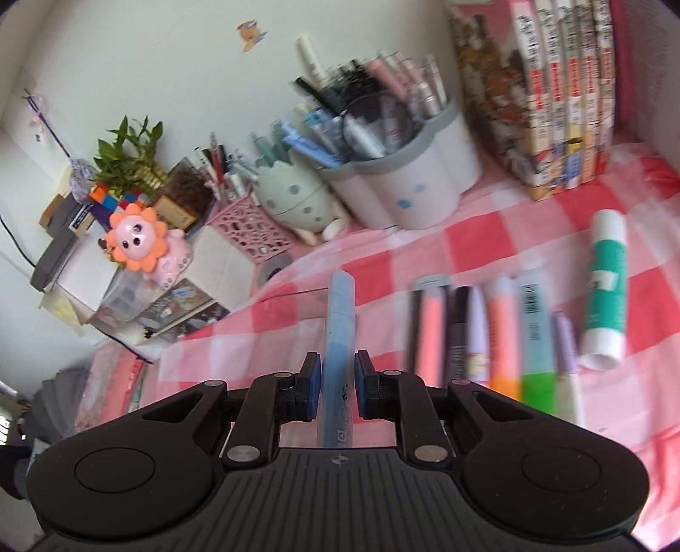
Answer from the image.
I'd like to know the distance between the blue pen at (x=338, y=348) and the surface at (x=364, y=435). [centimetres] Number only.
10.2
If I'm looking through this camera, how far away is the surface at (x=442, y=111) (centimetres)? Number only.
22.3
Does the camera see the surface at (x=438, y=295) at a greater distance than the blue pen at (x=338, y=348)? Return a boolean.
True
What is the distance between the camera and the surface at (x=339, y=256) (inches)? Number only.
12.6
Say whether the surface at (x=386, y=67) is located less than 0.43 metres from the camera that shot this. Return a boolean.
True
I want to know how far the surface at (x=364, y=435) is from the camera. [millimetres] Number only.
207
